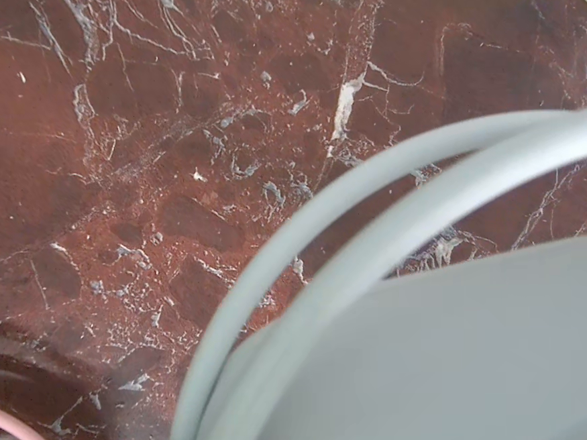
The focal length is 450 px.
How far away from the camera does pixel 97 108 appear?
0.700 ft

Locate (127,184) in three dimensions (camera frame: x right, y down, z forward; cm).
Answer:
(-8.8, -1.7, 22.4)

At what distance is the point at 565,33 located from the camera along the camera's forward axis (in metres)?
0.395

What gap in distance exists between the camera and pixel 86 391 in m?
0.220

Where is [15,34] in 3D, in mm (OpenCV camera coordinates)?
(-132, -83, 190)

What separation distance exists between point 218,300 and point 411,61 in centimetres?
19.2

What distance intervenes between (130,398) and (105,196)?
0.104 meters

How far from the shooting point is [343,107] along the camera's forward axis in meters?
0.294

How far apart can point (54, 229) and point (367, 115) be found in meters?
0.200

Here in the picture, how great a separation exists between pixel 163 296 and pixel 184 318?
0.059 ft

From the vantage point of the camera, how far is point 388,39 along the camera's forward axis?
12.13 inches

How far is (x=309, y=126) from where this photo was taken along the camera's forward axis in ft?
0.925

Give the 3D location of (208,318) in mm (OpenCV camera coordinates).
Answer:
(-50, 53, 255)

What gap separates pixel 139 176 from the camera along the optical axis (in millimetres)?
228

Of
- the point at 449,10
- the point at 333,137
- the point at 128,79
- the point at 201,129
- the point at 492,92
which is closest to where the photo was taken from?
the point at 128,79

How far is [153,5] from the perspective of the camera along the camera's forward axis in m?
0.226

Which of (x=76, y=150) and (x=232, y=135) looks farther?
(x=232, y=135)

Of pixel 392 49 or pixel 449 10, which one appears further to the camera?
pixel 449 10

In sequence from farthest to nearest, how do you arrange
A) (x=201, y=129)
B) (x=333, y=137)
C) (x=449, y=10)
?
(x=449, y=10) → (x=333, y=137) → (x=201, y=129)

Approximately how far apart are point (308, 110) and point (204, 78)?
0.222 feet

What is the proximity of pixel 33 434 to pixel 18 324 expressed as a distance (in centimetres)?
4.9

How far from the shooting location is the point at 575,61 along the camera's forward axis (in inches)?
15.86

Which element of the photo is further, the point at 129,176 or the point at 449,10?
the point at 449,10
